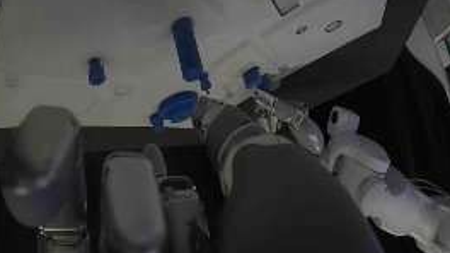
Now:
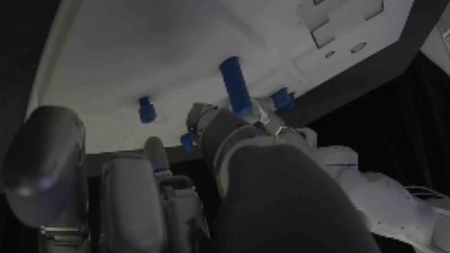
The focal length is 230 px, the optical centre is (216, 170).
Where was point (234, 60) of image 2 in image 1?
[186, 21]
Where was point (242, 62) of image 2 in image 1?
[195, 24]
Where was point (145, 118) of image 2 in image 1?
[94, 79]
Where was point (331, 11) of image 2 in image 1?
out of view
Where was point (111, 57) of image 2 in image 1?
[52, 9]
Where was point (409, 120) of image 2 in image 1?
[397, 121]
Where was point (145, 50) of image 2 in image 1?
[86, 3]
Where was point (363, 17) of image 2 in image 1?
out of view
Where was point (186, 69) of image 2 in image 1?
[134, 28]
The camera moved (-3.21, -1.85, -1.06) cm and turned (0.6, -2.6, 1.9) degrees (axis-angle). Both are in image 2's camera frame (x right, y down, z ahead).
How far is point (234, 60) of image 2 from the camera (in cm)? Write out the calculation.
Match in image 1: (186, 21)
Lens distortion: too large to triangulate
Estimated depth ≈ 16.9 cm
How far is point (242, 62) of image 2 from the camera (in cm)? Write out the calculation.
Match in image 1: (195, 24)
Lens distortion: too large to triangulate
Estimated depth ≈ 18.2 cm
